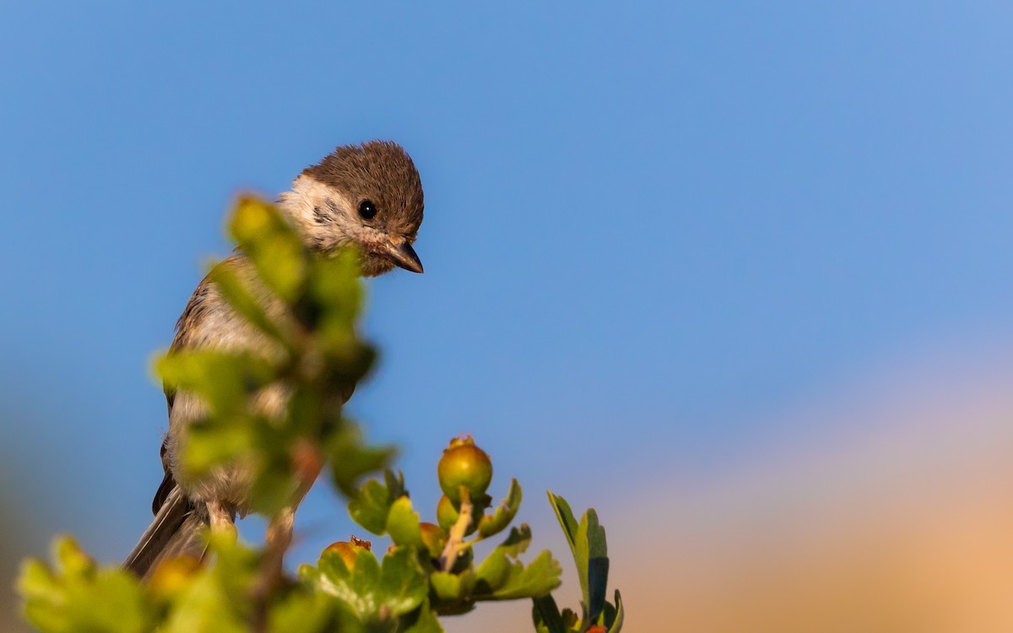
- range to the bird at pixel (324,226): 34.1 centimetres
